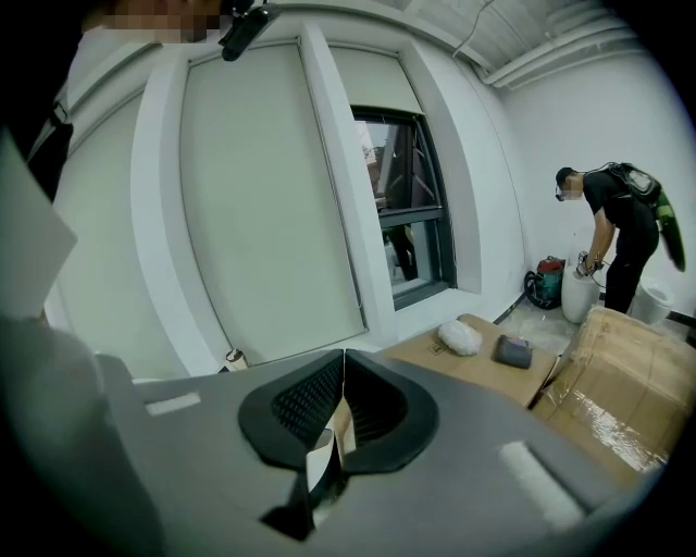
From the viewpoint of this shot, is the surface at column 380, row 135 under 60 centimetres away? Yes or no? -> no
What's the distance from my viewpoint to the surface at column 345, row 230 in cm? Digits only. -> 84.3
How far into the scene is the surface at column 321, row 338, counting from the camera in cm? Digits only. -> 91.8
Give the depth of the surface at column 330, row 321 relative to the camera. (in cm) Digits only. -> 91.6
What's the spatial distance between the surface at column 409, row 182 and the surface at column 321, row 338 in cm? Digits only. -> 141.4
